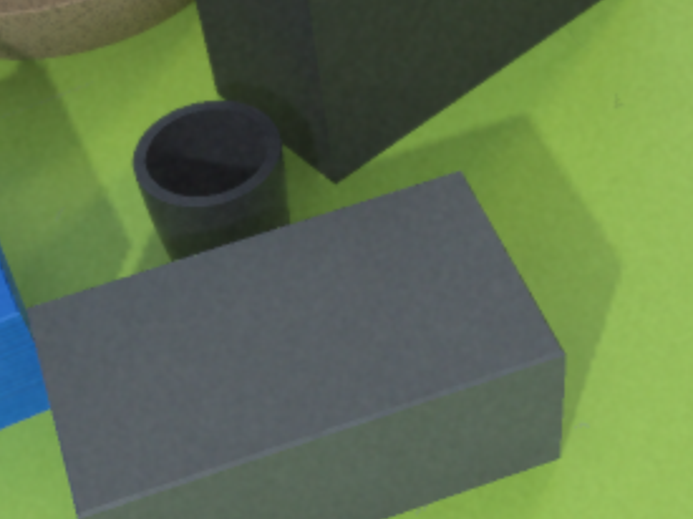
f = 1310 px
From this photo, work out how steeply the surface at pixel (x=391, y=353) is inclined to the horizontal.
about 0°
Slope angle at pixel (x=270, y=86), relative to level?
about 90°
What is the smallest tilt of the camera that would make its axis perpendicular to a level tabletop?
about 42°
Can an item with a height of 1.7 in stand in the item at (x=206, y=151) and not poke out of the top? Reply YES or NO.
NO
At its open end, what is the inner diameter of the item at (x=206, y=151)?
about 1.0 in
